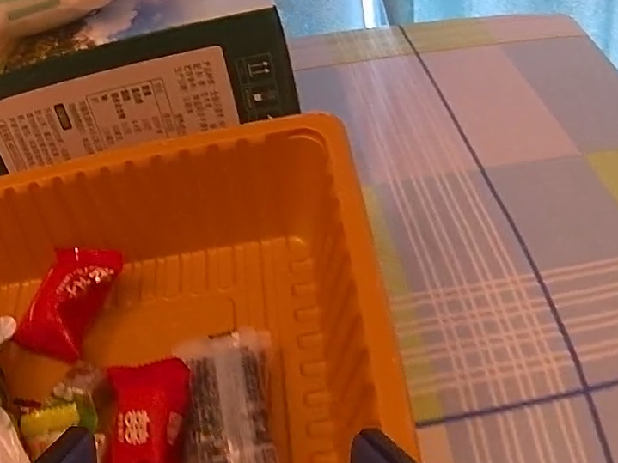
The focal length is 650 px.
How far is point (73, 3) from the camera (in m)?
0.338
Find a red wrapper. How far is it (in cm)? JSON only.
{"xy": [75, 288], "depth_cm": 33.9}
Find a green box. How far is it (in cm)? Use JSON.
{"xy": [184, 51], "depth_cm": 34.2}
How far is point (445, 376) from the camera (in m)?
0.296
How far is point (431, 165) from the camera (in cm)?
40.1
